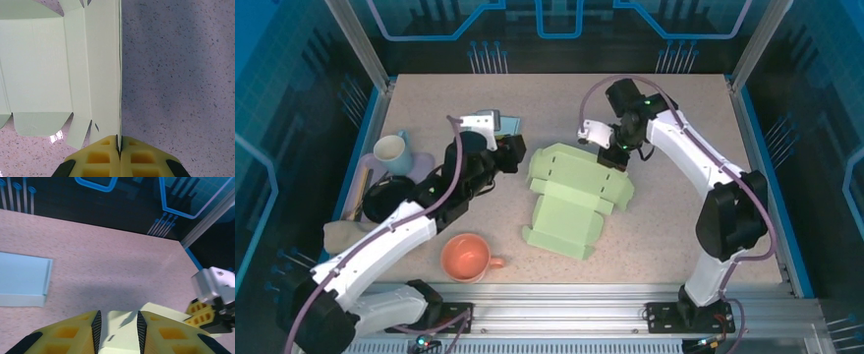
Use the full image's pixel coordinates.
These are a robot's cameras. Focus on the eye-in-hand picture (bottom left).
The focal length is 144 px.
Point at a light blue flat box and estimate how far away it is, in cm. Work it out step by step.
Location: (22, 278)
Endpoints: (26, 306), (26, 255)
Span in pixels = 306 - 255 = 51 px
Physical span ≈ 11.5 cm
Distance from the camera = focal length × physical span / span in pixels = 144 × 11.5 / 51 = 32.5 cm
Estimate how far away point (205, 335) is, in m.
0.061
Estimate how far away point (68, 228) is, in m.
0.513
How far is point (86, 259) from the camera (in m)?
0.455
